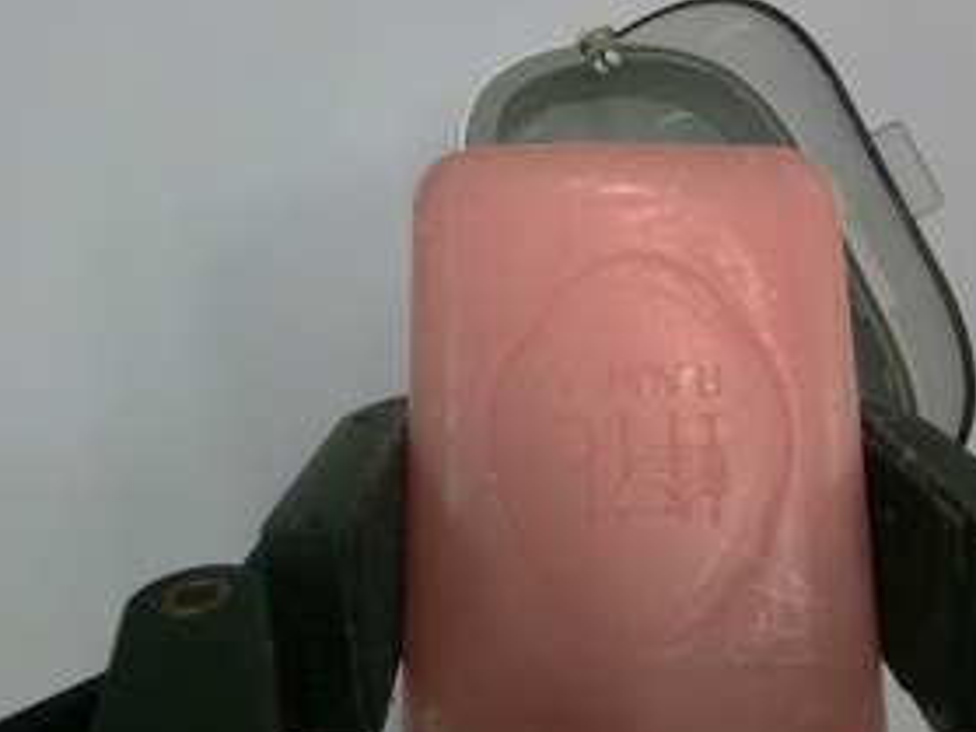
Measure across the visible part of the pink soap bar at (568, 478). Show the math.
True size: about 5.1 cm
Edge pixels: (411, 478), (862, 478)
Size in the image = 862 - 411 = 451 px
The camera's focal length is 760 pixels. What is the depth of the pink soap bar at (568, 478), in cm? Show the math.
Distance from the camera = focal length * true size / size in the image = 760 * 5.1 / 451 = 8.6 cm
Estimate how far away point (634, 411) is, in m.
0.085
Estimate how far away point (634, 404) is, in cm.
8.5
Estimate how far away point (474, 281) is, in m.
0.088
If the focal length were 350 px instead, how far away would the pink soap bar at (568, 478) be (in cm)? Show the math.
Distance from the camera = focal length * true size / size in the image = 350 * 5.1 / 451 = 4.0 cm
